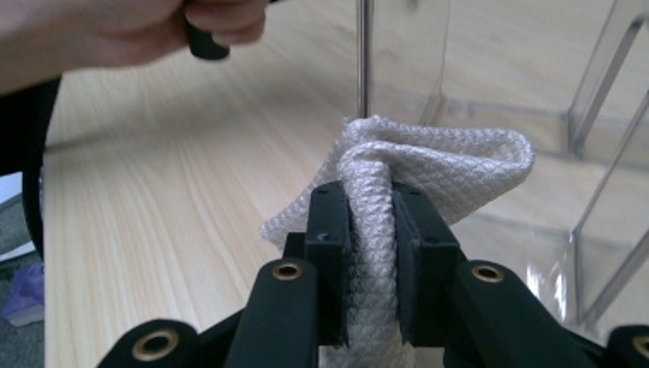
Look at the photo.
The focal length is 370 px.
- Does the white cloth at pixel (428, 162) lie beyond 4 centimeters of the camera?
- yes
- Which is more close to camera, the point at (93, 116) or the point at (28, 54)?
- the point at (28, 54)
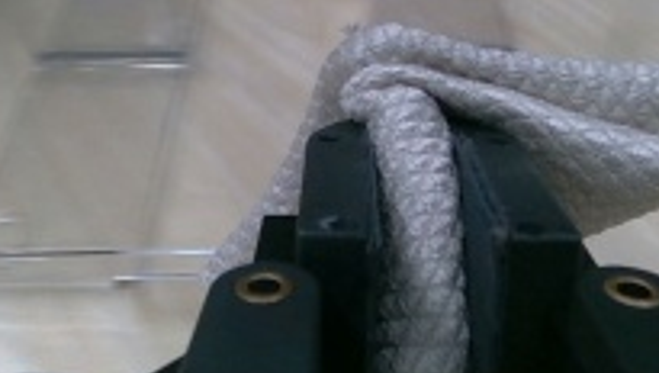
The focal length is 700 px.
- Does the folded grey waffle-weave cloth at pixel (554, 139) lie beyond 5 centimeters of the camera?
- yes
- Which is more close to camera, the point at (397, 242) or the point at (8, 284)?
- the point at (397, 242)
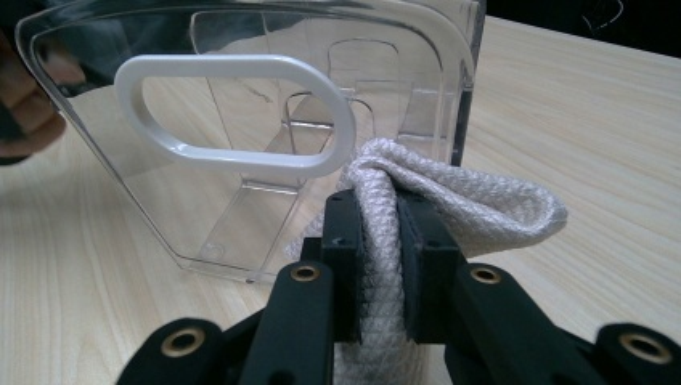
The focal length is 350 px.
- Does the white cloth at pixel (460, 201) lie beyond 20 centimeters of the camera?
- no
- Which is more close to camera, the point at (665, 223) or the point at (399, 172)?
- the point at (399, 172)
